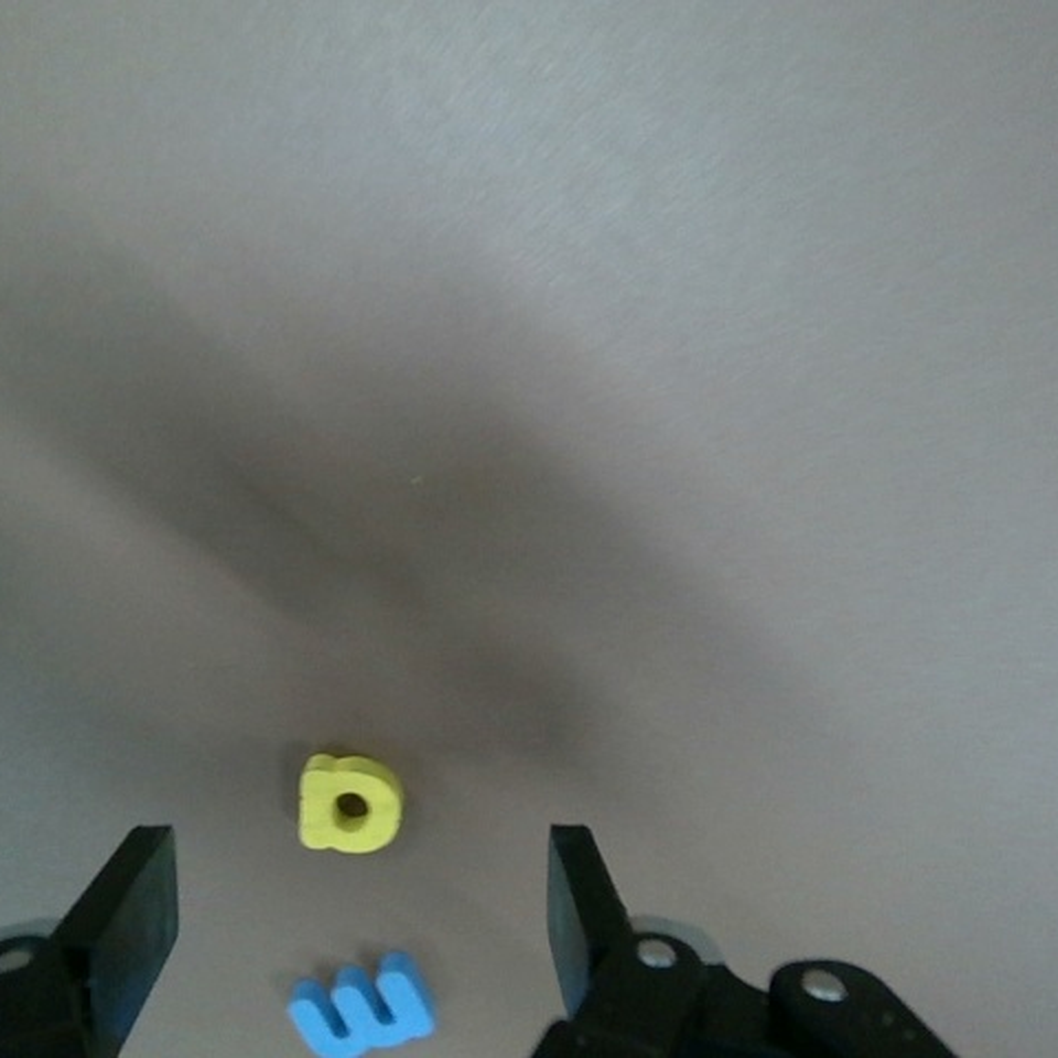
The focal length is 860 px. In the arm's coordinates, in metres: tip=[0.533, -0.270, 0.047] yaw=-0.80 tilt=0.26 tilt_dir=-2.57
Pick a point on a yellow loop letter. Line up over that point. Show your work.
Yellow loop letter: pixel (351, 803)
Going straight down, the gripper lands at: (383, 718)
Offset right in the image: about -0.009 m
Offset up in the image: about -0.025 m
Image right, in the arm's axes = (cos(yaw), sin(yaw)) = (cos(-0.80), sin(-0.80)) = (0.697, -0.717)
Image up, in the arm's axes = (-sin(yaw), cos(yaw)) = (0.717, 0.697)
Move = offset right * image right + offset up * image up = -0.009 * (0.697, -0.717) + (-0.025) * (0.717, 0.697) = (-0.024, -0.011) m
Target = tip + move = (0.533, -0.270) + (-0.024, -0.011) = (0.509, -0.281) m
Distance to move = sqrt((-0.024)^2 + (-0.011)^2) = 0.026 m
Lined up before moving (within 0.02 m)? 0.026 >= 0.02, so no
